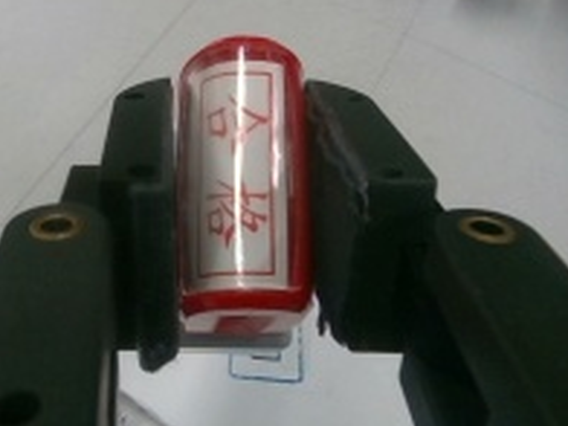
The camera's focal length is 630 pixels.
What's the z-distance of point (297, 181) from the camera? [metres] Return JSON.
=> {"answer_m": 0.105}
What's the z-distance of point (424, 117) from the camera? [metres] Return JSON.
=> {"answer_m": 0.275}
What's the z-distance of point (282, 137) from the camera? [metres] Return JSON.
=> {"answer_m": 0.106}
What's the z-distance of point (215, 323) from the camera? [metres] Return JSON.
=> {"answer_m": 0.102}
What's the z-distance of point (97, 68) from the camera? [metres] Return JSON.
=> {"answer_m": 0.251}
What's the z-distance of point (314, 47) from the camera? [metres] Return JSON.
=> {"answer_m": 0.282}
